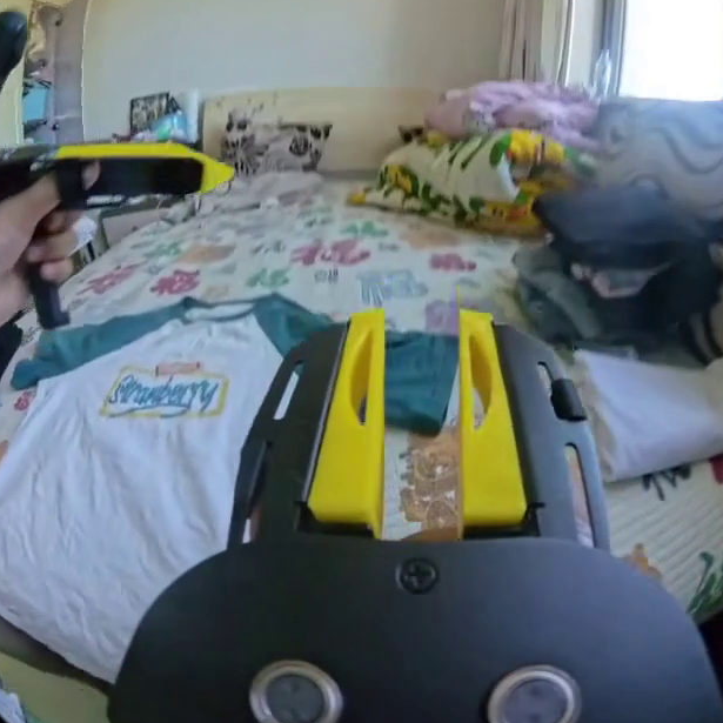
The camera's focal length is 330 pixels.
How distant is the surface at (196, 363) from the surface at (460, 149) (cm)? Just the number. 107.5
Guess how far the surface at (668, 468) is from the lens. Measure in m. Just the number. 0.295
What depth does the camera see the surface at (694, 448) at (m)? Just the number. 0.271
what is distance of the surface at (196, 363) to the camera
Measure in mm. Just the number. 513
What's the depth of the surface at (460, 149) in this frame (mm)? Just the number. 994
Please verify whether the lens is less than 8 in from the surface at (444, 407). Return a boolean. False
